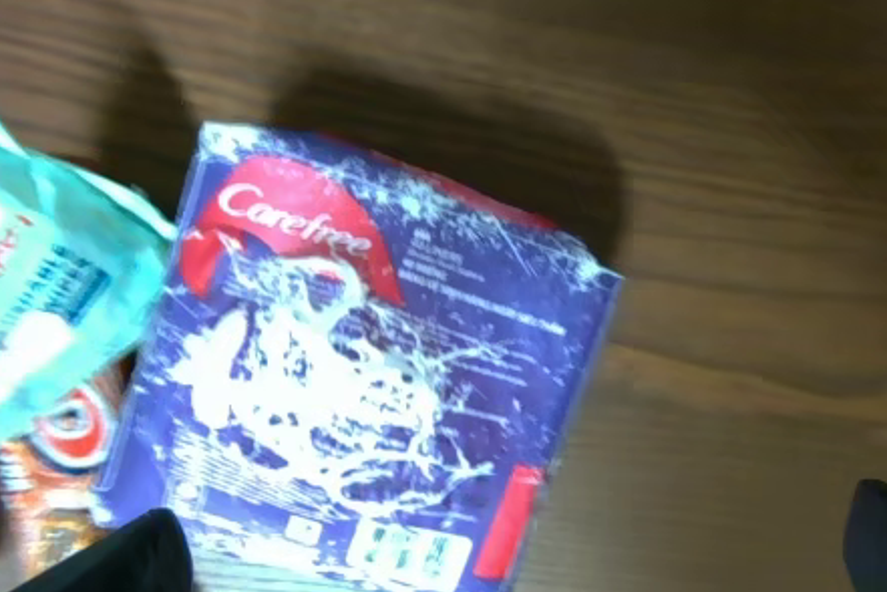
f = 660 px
[request] Do I correct left or right to get aligned with the pale green packet?
[reply] My answer: left.
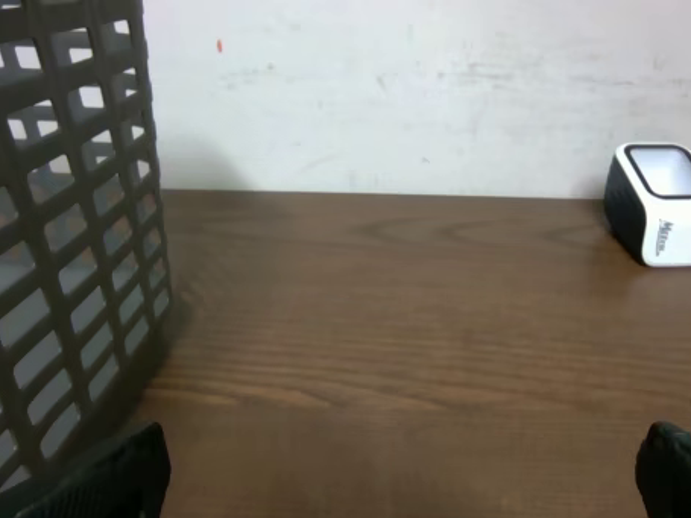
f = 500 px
[request] Do I correct left or right to get aligned with the basket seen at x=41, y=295?
[reply] My answer: left.
